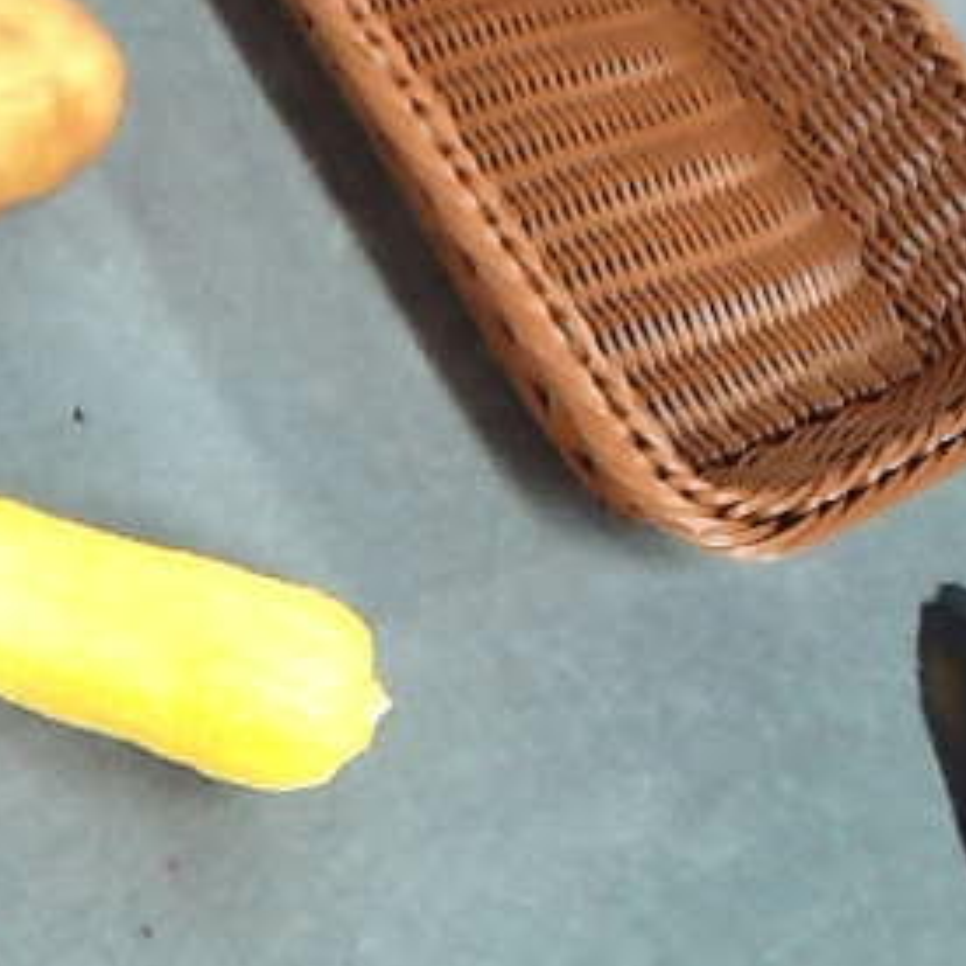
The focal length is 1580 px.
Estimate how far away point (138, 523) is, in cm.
38.0
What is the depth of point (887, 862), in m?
0.398
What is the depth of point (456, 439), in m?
0.422
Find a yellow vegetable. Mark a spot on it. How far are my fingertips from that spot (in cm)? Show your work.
Where the fingertips would meet: at (389, 645), depth ≈ 13.3 cm
Yellow vegetable: at (89, 631), depth ≈ 32.2 cm
Forward = object depth − fingertip depth = 32.2 − 13.3 = 18.9 cm
Right of the fingertips ≈ -6.1 cm
Down from the fingertips ≈ 3.5 cm
Total distance = √(forward² + right² + down²) = √(18.9² + (-6.1)² + 3.5²) = 20.2 cm
